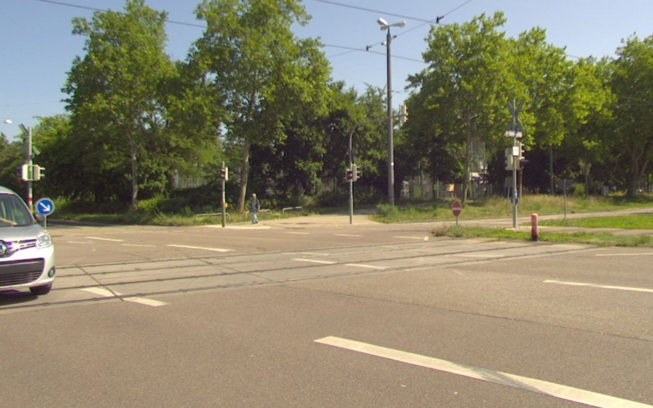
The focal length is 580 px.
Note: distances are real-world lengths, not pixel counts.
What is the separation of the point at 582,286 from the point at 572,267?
8.14 ft

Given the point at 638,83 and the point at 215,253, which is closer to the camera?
the point at 215,253

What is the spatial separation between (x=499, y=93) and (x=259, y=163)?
60.3 ft

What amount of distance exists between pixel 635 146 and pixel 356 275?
5856 centimetres

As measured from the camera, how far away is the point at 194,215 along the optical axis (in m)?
35.6

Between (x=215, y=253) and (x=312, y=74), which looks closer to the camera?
(x=215, y=253)

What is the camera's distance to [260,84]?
3956 cm

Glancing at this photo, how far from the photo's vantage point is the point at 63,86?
1439 inches

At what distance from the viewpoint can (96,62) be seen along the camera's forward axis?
36324 mm

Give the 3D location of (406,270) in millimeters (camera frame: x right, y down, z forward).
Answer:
(1537, 1248, 11143)

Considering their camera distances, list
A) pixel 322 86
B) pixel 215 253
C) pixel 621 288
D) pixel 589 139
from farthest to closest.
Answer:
1. pixel 589 139
2. pixel 322 86
3. pixel 215 253
4. pixel 621 288

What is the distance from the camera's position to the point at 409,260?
12.9 metres

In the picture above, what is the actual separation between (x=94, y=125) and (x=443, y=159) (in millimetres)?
28777

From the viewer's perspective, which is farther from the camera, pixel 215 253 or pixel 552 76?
pixel 552 76

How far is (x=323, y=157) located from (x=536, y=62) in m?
17.7

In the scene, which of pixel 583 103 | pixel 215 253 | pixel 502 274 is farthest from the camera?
pixel 583 103

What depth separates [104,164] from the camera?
45564 millimetres

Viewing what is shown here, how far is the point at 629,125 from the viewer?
5398 cm

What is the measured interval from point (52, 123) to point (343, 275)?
46.5 m

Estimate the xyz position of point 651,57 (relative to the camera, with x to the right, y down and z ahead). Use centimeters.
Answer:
(3182, -1390, 5499)

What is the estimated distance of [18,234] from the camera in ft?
31.8

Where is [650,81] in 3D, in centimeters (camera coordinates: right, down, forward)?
(3079, -1123, 5331)

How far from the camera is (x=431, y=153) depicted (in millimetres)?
49454
